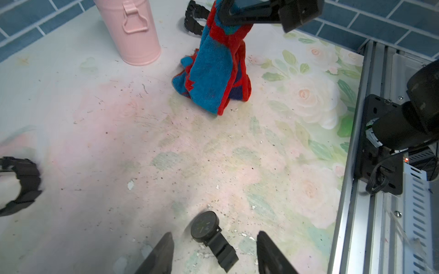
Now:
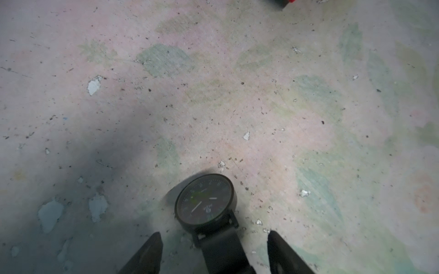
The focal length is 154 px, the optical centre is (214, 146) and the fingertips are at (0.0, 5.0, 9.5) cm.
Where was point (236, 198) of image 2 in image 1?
[218, 219]
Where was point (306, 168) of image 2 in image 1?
[251, 194]
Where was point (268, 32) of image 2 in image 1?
[215, 132]
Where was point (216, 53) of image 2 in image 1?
[191, 149]
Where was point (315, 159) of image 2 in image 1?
[254, 188]
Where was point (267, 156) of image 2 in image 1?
[230, 194]
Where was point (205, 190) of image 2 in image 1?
[203, 221]
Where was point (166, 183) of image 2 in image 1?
[182, 226]
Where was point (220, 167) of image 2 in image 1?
[208, 207]
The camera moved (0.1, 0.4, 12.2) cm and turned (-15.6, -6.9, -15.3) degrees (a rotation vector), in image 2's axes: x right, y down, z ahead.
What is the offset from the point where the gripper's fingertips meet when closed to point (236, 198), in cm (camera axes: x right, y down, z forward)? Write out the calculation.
In image 1: (218, 219)
Lens distortion: small, but non-square pixels can throw off triangulation
Depth ≈ 9.6 cm
Right of the camera ≈ 1.4 cm
Down from the camera ≈ 3.1 cm
From the fingertips = (right, down, depth) - fingertips = (1.4, 3.1, 9.6) - (0.0, 5.0, 9.5) = (1.4, -1.9, 0.1) cm
Is that point where the fingertips would close? maybe
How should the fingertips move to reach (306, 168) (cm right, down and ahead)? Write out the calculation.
In image 1: (251, 194)
Lens distortion: small
Corrected for the turn = (251, 194) rotated by (15.6, 6.9, 15.3) degrees = (260, 162)
Shift in x = 260 - 306 = -46 px
Pixels from centre = 260 - 214 = 46 px
Depth = (focal length × move right - pixels from centre × move ahead) / shift = (154 × 0.1 - 46 × 12.2) / (-46) = (15.4 - 561.2) / (-46) = -545.8 / (-46) = 11.9 cm
Right of the camera = (x - centre x) × depth / focal length = (306 - 214) × 11.9 / 154 = 7.1 cm
Down from the camera = (y - centre y) × depth / focal length = (168 - 146) × 11.9 / 154 = 1.7 cm
From the fingertips = (right, down, depth) - fingertips = (7.1, 1.7, 11.9) - (0.0, 5.0, 9.5) = (7.1, -3.3, 2.4) cm
Is that point where the fingertips would close? no
